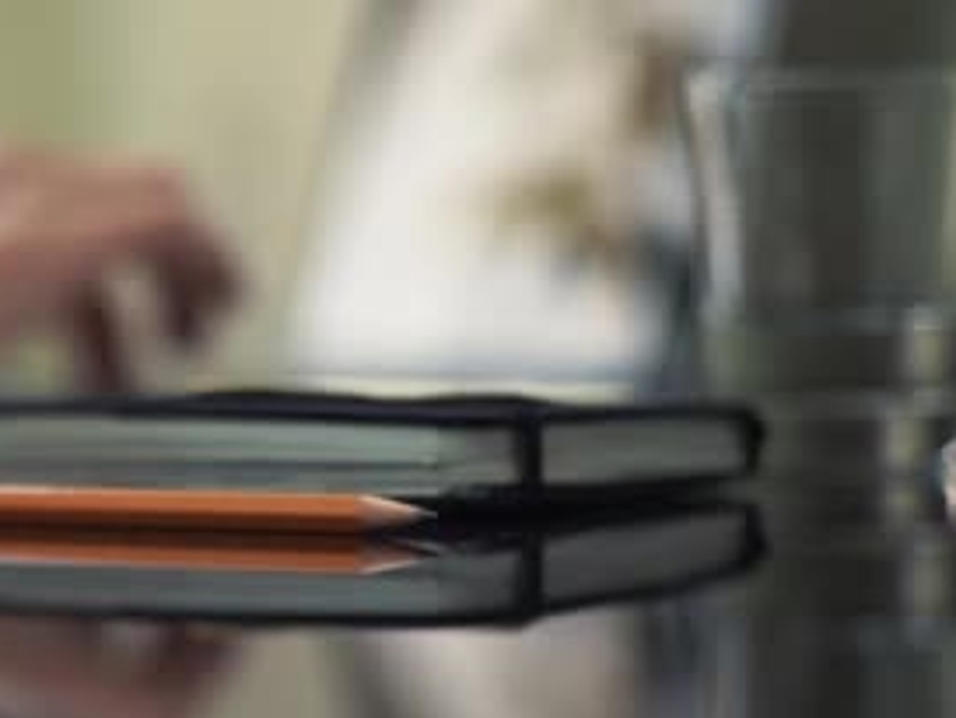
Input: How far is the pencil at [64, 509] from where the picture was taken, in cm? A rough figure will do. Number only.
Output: 79
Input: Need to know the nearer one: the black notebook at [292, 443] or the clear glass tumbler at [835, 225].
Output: black notebook
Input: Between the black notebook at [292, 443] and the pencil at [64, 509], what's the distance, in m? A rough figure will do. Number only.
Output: 0.06
